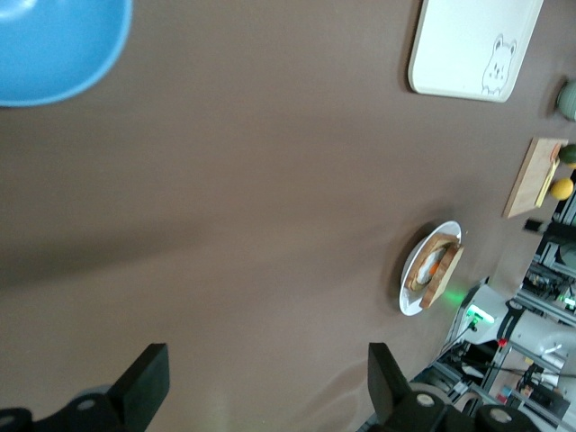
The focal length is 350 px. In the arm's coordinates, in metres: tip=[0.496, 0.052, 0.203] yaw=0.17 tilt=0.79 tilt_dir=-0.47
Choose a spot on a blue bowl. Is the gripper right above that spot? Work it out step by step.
Blue bowl: at (60, 45)
Going straight down, the gripper lands at: (128, 199)
Offset right in the image ≈ -0.018 m
Offset up in the image ≈ 0.124 m
Image right, in the arm's axes = (cos(yaw), sin(yaw)) = (cos(0.17), sin(0.17)) = (0.986, 0.169)
Image up, in the arm's axes = (-sin(yaw), cos(yaw)) = (-0.169, 0.986)
Move = offset right × image right + offset up × image up = -0.018 × (0.986, 0.169) + 0.124 × (-0.169, 0.986) = (-0.039, 0.119) m
Goal = tip + move = (0.496, 0.052) + (-0.039, 0.119) = (0.457, 0.171) m
Distance to move = √((-0.039)² + 0.119²) = 0.125 m
Lined up (within 0.02 m)? 0.125 ≥ 0.02, so no
